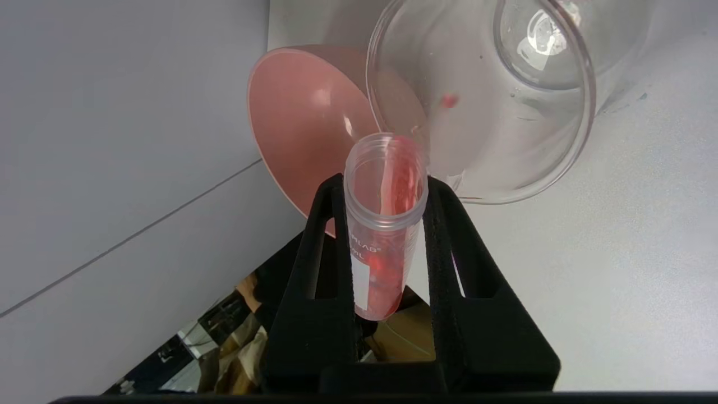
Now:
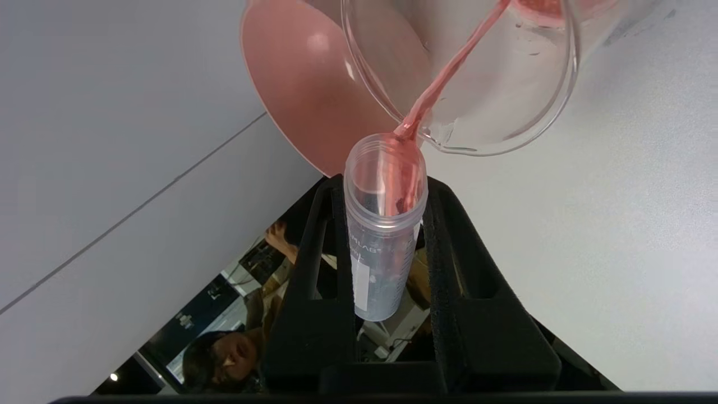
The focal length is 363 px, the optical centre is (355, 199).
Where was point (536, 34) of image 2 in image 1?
[528, 106]
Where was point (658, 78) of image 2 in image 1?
[635, 150]
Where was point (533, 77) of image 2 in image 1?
[523, 142]
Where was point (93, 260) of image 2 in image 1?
[48, 302]
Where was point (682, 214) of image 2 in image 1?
[661, 278]
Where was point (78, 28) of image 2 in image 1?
[91, 59]
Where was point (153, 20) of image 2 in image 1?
[164, 61]
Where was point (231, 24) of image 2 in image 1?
[235, 74]
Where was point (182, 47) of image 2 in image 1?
[186, 89]
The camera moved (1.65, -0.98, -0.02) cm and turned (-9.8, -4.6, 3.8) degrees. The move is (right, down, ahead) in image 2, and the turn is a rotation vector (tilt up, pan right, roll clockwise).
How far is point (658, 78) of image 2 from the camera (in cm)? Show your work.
Same point in image 1: (635, 150)
Lens distortion: small
Without the rotation = (635, 150) rotated by (9.8, 4.6, -3.8) degrees = (693, 57)
Shift in x = 693 - 658 = 35 px
Pixels from centre = 693 - 355 = 338 px
Depth = (focal length × move right - pixels from centre × move ahead) / shift = (363 × 1.65 - 338 × (-0.02)) / 35 = (598.95 - (-6.76)) / 35 = 605.71 / 35 = 17.3 cm
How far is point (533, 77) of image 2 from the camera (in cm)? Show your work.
Same point in image 1: (523, 142)
Lens distortion: small
Without the rotation = (523, 142) rotated by (9.8, 4.6, -3.8) degrees = (562, 59)
Shift in x = 562 - 533 = 29 px
Pixels from centre = 562 - 355 = 207 px
Depth = (focal length × move right - pixels from centre × move ahead) / shift = (363 × 1.65 - 207 × (-0.02)) / 29 = (598.95 - (-4.14)) / 29 = 603.09 / 29 = 20.8 cm
